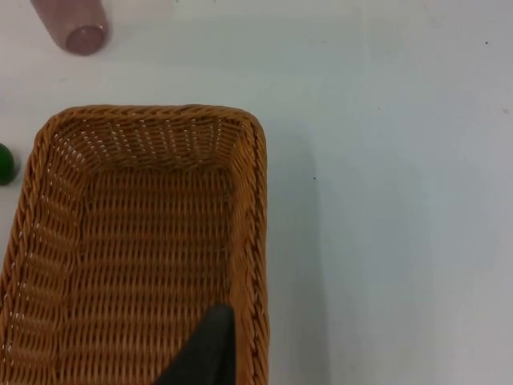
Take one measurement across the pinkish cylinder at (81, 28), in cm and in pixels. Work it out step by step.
Physical span ≈ 6.4 cm
Edges: (46, 28), (108, 28)
Span in the image = 108 − 46 = 62 px
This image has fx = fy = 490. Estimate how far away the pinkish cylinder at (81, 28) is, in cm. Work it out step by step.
Depth = focal length × physical span / span in the image = 490 × 6.4 / 62 = 50.6 cm
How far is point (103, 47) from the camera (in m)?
0.553
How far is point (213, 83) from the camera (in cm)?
52.6
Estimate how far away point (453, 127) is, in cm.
49.0
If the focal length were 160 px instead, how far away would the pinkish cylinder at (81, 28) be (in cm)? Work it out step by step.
Depth = focal length × physical span / span in the image = 160 × 6.4 / 62 = 16.5 cm
